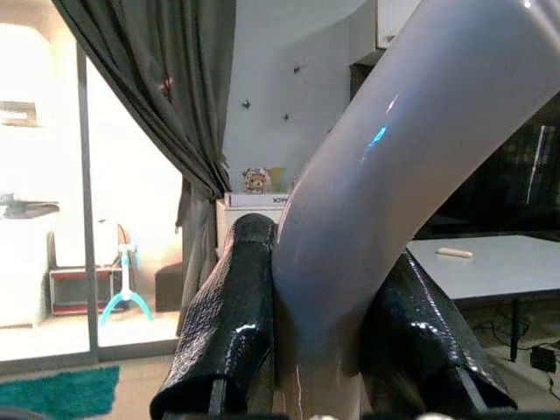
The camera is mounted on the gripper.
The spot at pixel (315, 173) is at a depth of 63mm.
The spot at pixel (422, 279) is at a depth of 65mm.
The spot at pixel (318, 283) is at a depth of 62mm.
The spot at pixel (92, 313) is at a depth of 1489mm.
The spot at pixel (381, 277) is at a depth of 62mm.
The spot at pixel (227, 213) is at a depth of 1304mm.
